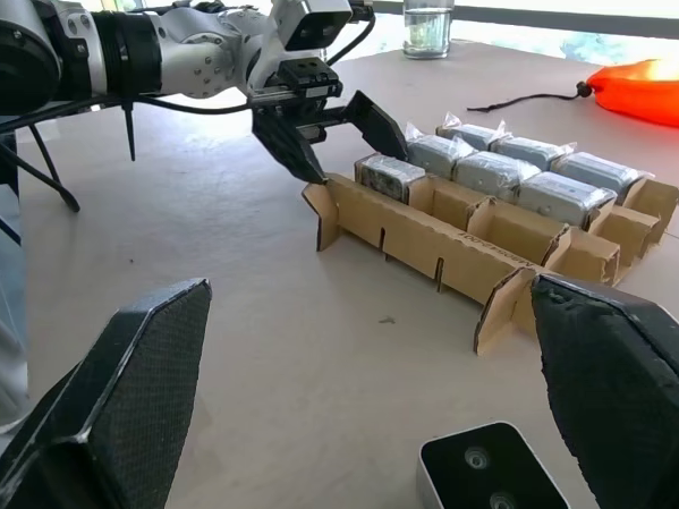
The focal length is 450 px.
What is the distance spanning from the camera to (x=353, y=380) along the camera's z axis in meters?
0.22

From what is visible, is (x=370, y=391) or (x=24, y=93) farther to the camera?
(x=24, y=93)

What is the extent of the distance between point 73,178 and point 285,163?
237mm

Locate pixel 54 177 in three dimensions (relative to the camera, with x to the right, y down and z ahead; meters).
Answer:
(-0.268, -0.073, 0.413)

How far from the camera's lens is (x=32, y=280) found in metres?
0.29

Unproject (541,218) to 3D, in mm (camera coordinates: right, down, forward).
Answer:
(120, -22, 271)

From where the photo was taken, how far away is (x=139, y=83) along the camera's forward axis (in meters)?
0.32

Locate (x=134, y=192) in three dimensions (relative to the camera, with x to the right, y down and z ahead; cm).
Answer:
(-18.4, -5.6, 39.6)

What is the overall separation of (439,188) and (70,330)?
9.64 inches

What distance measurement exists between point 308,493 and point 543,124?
446mm

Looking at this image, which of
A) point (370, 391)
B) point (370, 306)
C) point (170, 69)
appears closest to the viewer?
point (370, 391)

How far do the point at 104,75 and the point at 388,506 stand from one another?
31.6cm

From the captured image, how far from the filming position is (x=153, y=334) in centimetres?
7.1

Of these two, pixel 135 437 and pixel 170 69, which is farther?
pixel 170 69

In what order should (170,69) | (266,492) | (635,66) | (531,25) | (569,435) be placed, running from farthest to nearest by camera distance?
1. (531,25)
2. (635,66)
3. (170,69)
4. (266,492)
5. (569,435)

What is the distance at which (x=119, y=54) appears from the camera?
0.30 m

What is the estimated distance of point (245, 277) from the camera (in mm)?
293

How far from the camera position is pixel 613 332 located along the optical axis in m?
0.07

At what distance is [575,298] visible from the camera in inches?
3.28

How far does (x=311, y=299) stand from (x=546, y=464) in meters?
0.15

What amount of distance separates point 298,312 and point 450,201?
0.12 m

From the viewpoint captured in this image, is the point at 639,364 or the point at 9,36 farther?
the point at 9,36

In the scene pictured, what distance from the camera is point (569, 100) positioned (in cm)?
53.8
